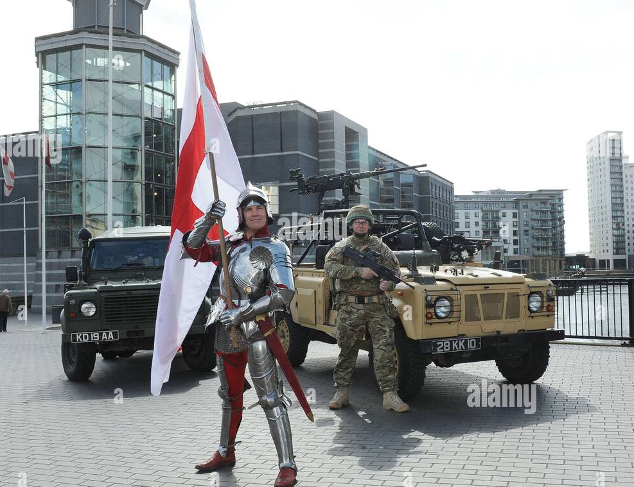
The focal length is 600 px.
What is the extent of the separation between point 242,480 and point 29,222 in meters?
56.2

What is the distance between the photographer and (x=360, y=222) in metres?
6.69

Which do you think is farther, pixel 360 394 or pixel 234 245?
pixel 360 394

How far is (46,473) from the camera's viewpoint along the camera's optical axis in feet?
15.2

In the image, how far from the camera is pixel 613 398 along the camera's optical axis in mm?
6945

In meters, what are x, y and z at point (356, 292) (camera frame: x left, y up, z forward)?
(-0.43, -0.54, 6.53)

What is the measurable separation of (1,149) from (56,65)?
15026 mm

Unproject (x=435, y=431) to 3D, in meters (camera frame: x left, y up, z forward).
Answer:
(-1.13, -1.80, 5.66)

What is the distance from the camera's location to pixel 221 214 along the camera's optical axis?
437 centimetres

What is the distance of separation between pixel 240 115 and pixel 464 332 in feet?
165

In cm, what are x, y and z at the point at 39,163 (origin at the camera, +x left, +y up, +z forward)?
(1827, 523, 3930)

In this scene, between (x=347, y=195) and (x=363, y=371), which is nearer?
(x=363, y=371)

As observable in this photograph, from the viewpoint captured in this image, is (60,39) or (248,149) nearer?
(60,39)

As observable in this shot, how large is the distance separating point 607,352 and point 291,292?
843 centimetres

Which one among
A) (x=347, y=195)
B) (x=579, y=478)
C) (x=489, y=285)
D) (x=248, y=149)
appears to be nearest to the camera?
(x=579, y=478)

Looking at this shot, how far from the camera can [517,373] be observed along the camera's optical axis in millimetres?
7576

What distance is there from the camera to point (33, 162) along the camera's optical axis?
56082 mm

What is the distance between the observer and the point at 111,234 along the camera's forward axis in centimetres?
1041

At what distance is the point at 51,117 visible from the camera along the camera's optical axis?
3895cm

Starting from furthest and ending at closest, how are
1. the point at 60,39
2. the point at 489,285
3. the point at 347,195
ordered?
the point at 60,39 → the point at 347,195 → the point at 489,285

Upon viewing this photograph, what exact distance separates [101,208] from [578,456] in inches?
1507

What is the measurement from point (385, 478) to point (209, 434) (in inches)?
85.2

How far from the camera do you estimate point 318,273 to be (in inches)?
334
